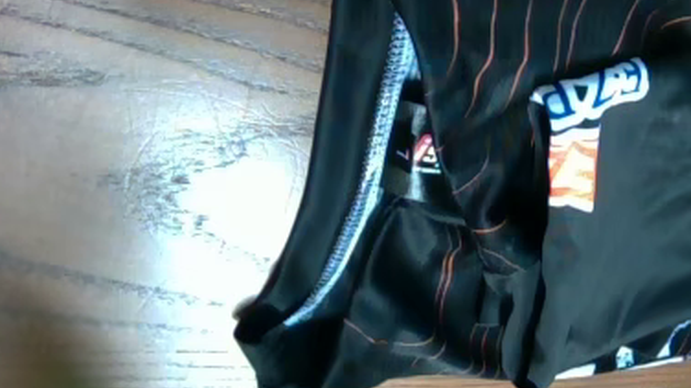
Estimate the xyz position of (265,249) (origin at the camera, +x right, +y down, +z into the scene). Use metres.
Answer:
(-0.026, 0.018, 0.200)

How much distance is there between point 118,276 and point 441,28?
127 millimetres

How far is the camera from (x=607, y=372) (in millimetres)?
281

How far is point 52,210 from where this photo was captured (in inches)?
7.00

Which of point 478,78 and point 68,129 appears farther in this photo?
point 68,129

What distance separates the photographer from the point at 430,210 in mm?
189

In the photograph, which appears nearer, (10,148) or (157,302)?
(10,148)

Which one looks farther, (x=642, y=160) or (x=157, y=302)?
(x=157, y=302)

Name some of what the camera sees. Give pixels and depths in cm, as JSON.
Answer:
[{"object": "brown wood-grain table", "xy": [164, 184], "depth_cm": 18.0}]

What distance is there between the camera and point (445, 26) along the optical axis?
0.136 metres

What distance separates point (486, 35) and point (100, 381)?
0.570 ft

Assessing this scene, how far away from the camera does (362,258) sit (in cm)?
20.2

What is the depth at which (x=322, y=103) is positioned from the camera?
177 mm

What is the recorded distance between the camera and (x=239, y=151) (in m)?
0.180

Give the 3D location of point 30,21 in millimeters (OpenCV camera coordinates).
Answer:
(-74, -41, 151)

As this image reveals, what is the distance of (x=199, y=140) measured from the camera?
0.576 feet

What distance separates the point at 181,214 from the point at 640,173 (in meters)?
0.140

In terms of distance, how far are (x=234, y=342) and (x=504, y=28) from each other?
5.69 inches
